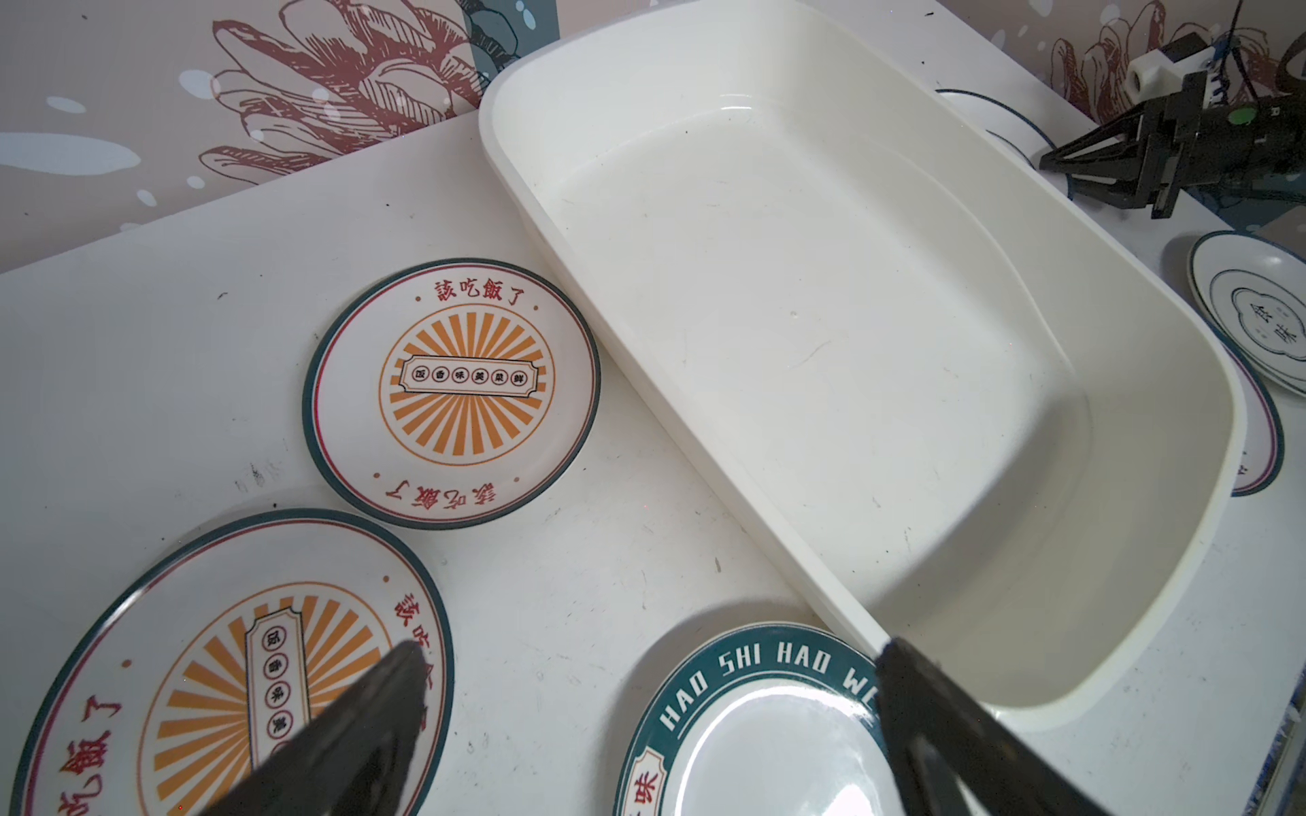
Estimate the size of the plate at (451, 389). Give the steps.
Physical span ≈ 18.0 cm
Opposite edges: (303, 414), (599, 372)
Span in pixels = sqrt((599 - 303)^2 + (414 - 372)^2) = 299 px
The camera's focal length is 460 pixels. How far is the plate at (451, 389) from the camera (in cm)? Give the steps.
Depth = focal length * physical span / span in pixels = 460 * 18.0 / 299 = 27.7 cm
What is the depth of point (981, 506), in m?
0.32
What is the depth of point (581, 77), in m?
0.35
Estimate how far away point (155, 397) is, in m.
0.28
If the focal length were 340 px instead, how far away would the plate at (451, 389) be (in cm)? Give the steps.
Depth = focal length * physical span / span in pixels = 340 * 18.0 / 299 = 20.5 cm
